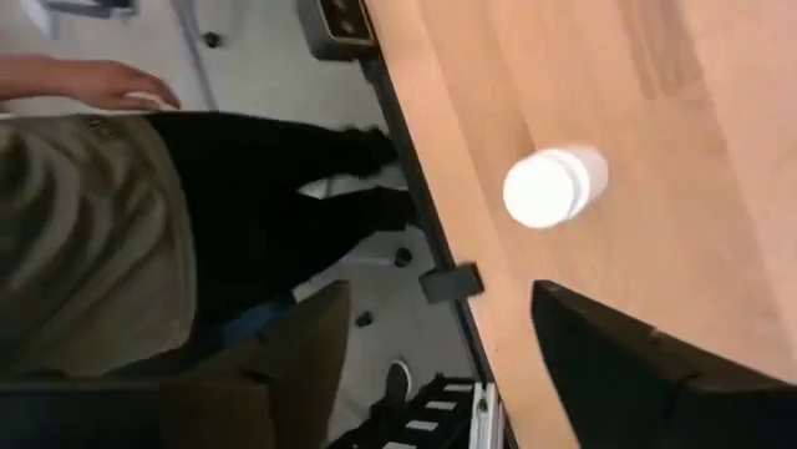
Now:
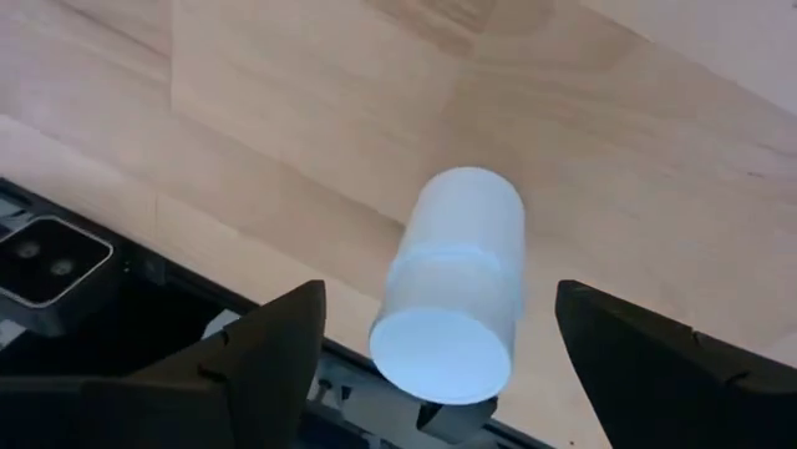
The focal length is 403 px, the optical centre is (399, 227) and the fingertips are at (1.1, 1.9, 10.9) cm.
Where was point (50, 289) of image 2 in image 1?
[338, 33]
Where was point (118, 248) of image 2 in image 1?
[374, 43]
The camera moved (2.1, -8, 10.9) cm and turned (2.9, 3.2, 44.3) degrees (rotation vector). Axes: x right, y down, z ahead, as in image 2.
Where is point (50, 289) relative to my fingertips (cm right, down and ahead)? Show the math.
In image 1: (338, 33)
Lens distortion: small
With the camera's turn undone = (338, 33) rotated by (-2.9, -3.2, -44.3) degrees = (207, 157)
Shift in x = 207 - 50 = 157 px
Pixels from centre = 207 - 399 = -192 px
Depth = (focal length * move right - pixels from centre * move ahead) / shift = (403 * 2.1 - (-192) * 10.9) / 157 = (846.3 - (-2092.8)) / 157 = 2939.1 / 157 = 18.7 cm
Right of the camera ~ -16.4 cm
Down from the camera ~ 2.9 cm
Offset = (right, down, depth) - fingertips = (-16.4, 2.9, 18.7) - (1.1, 1.9, 10.9) = (-17.5, 1.0, 7.8) cm
Would the fingertips close on that exact spot? no
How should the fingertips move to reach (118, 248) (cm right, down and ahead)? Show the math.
In image 1: (374, 43)
Lens distortion: small
With the camera's turn undone = (374, 43) rotated by (-2.9, -3.2, -44.3) degrees = (240, 140)
Shift in x = 240 - 118 = 122 px
Pixels from centre = 240 - 399 = -159 px
Depth = (focal length * move right - pixels from centre * move ahead) / shift = (403 * 2.1 - (-159) * 10.9) / 122 = (846.3 - (-1733.1)) / 122 = 2579.4 / 122 = 21.1 cm
Right of the camera ~ -14.9 cm
Down from the camera ~ 1.1 cm
Offset = (right, down, depth) - fingertips = (-14.9, 1.1, 21.1) - (1.1, 1.9, 10.9) = (-16.0, -0.8, 10.2) cm
Would the fingertips close on that exact spot? no
